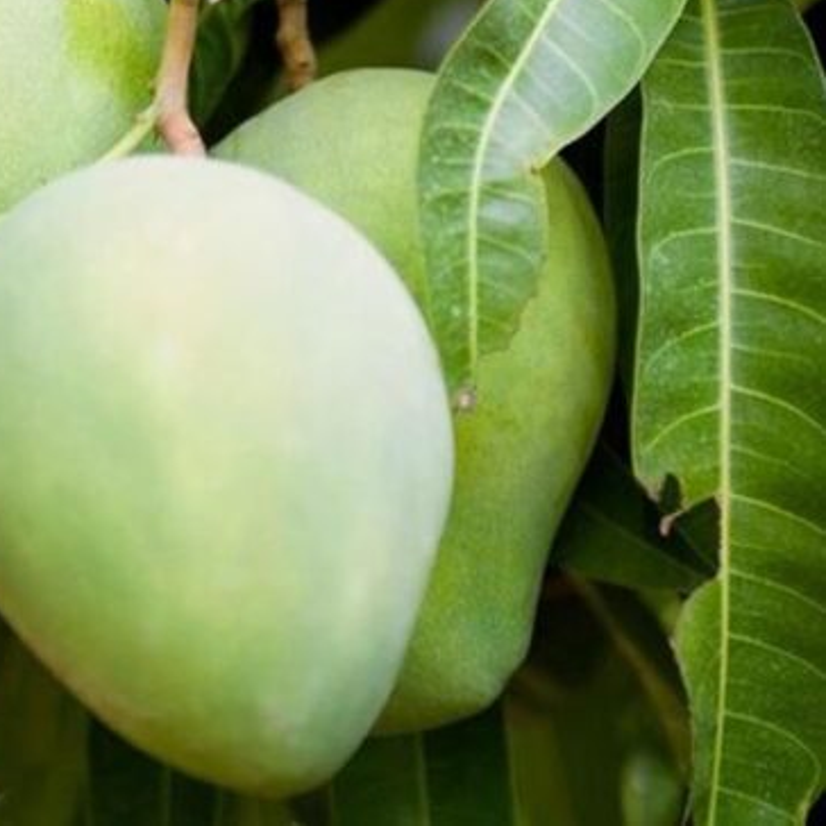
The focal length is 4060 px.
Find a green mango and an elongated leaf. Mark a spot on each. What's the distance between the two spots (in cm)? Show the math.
Green mango: at (511, 384), depth ≈ 75.2 cm
Elongated leaf: at (550, 66), depth ≈ 74.8 cm
Difference in the image plane ≈ 5.9 cm
Depth difference = 75.2 - 74.8 = 0.4 cm
Distance = √(difference in the image plane² + depth difference²) = √(5.9² + 0.4²) = 5.9 cm
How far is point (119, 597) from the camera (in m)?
0.65
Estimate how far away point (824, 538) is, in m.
0.76
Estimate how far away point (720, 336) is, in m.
0.77
